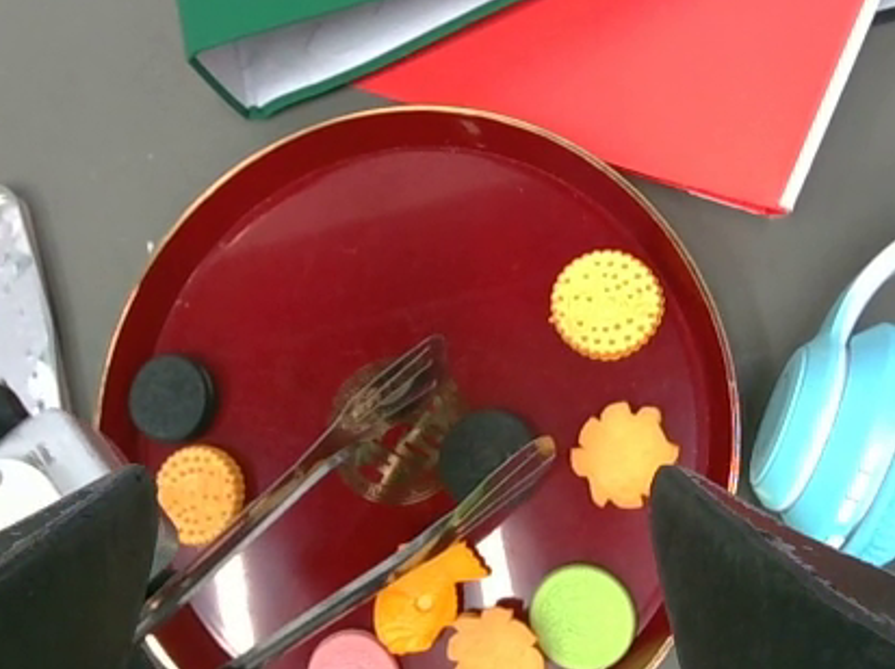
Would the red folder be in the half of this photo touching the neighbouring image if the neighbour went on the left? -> no
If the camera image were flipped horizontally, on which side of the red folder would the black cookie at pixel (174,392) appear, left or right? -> right
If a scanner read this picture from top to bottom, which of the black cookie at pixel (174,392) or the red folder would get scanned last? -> the black cookie
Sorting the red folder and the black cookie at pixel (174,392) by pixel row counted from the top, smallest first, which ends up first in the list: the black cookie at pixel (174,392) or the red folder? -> the red folder
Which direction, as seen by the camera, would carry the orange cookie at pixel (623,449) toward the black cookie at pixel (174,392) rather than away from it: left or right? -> left
